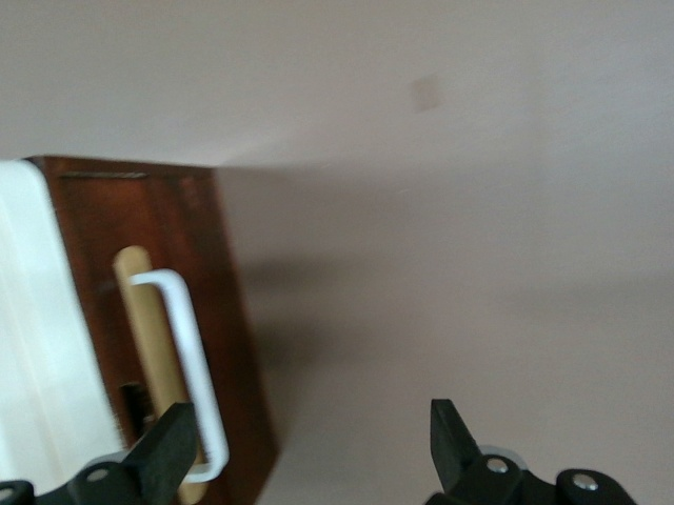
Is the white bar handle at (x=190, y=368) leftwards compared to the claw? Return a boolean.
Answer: True
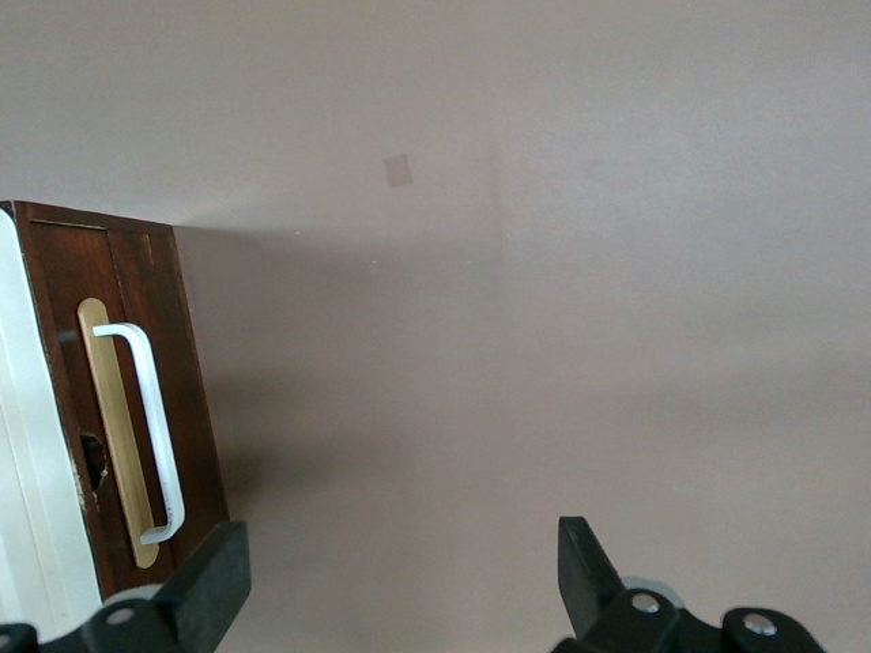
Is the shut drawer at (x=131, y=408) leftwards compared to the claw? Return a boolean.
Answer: True
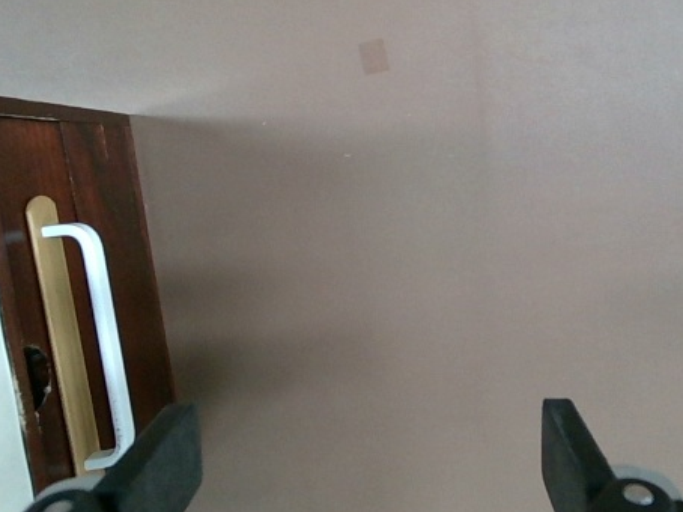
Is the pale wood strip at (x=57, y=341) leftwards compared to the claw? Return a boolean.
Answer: True
